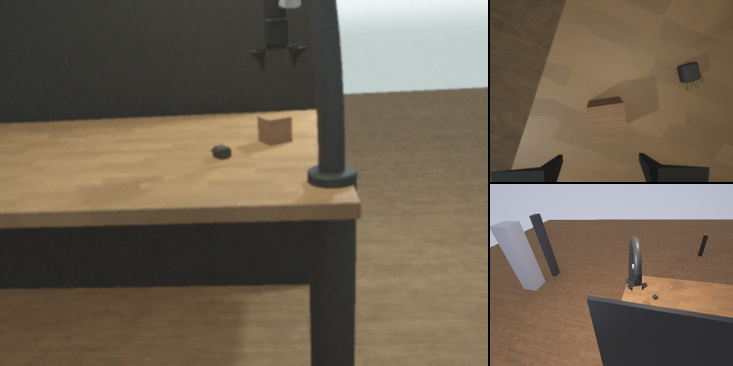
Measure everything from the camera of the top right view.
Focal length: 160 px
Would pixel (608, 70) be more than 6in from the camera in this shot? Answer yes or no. yes
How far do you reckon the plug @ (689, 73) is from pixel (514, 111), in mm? 963
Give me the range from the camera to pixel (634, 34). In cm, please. 29.4
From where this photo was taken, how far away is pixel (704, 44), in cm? 30.6
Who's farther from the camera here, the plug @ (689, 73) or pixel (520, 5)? pixel (520, 5)
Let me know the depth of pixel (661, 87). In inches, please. 12.3
